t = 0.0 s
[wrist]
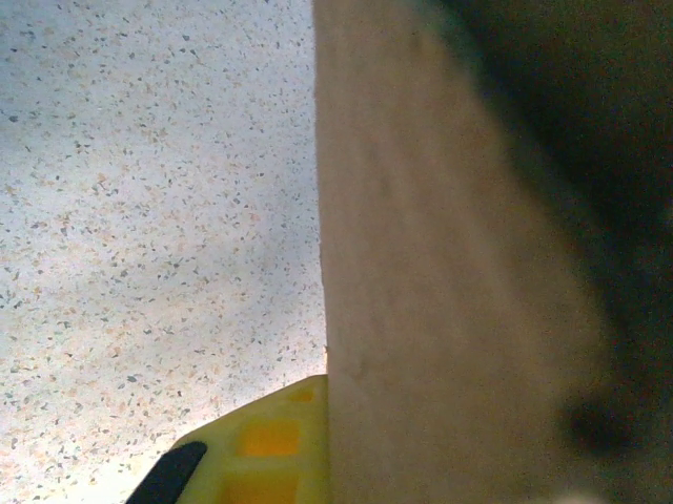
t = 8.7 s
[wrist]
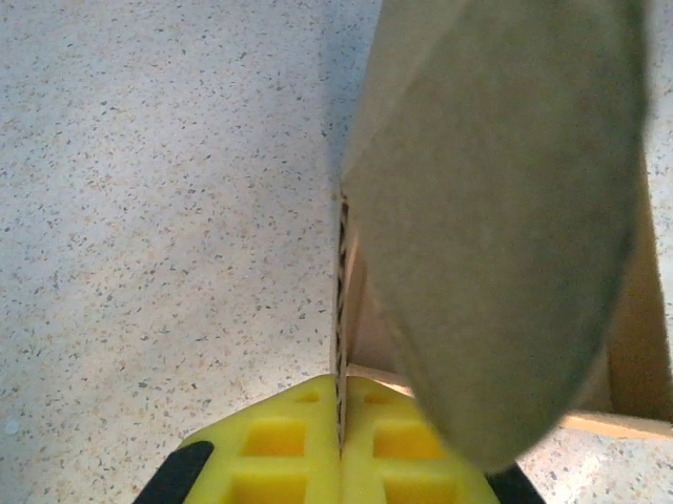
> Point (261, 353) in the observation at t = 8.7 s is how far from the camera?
235 millimeters
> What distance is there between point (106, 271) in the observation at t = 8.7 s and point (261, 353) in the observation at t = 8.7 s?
112 millimeters
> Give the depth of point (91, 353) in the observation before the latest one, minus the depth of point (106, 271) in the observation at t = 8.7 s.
-43 millimeters
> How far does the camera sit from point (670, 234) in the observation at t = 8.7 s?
255 millimeters
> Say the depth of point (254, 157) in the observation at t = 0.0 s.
283 millimeters
